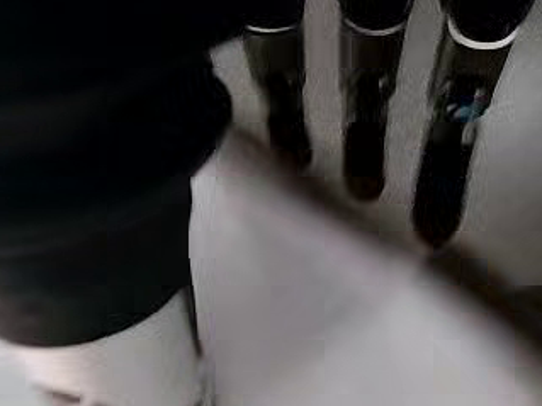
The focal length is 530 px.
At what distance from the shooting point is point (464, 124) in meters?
0.133

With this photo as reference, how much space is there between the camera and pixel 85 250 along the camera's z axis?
0.152 m

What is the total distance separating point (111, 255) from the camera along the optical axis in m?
0.160

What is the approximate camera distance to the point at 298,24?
147mm

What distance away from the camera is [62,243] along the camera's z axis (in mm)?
142

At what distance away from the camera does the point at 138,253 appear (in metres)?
0.167

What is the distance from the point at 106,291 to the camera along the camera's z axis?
17.2cm

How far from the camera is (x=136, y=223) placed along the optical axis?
6.01 inches
